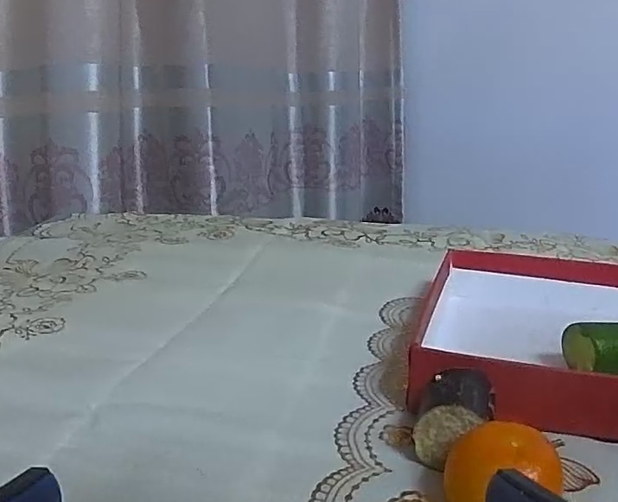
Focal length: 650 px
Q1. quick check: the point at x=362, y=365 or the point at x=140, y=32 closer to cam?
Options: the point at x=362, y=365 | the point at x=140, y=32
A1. the point at x=362, y=365

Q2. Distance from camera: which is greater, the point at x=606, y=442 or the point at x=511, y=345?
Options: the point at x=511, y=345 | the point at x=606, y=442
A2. the point at x=511, y=345

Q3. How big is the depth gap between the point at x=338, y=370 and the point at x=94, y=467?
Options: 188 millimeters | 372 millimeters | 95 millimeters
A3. 95 millimeters

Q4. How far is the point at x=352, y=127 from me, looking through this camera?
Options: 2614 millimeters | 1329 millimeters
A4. 1329 millimeters

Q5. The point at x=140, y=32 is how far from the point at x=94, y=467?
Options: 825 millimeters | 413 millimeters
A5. 825 millimeters

